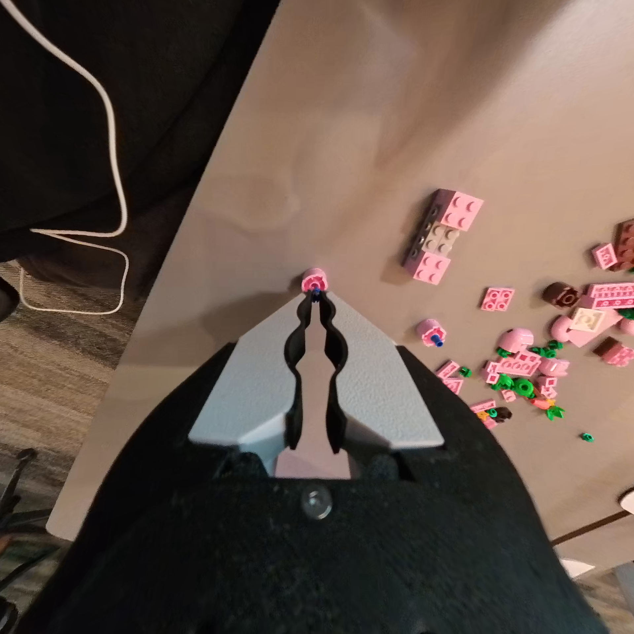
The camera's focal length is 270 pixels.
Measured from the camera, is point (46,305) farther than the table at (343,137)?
yes

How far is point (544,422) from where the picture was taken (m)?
It's roughly 0.249 m from the lens.

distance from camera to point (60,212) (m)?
That's 0.147 m.

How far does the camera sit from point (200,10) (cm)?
Its depth is about 10.7 cm.

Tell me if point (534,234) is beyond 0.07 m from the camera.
yes

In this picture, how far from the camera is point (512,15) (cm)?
Roughly 11.6 cm from the viewpoint.

